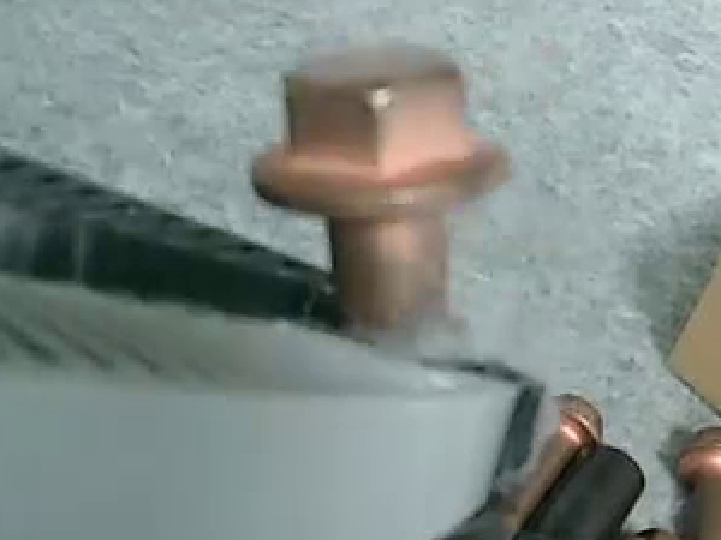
Could you estimate how far pixel (654, 6) is from the camera?
44.5 centimeters.
Looking from the camera, how much further away is pixel (299, 241) than pixel (171, 282)?
18.4 centimeters.
Pixel (642, 452) is how far from the camera?
26.0 centimeters.
Does the gap between the lens and pixel (198, 205) exceed 10 centimeters? Yes or no?
Yes.
What's the additional depth of pixel (515, 248) compared with pixel (366, 277)?
20.5 centimeters.
Kindly provide the distance between pixel (366, 277) and pixel (515, 248).
21.0 centimeters.
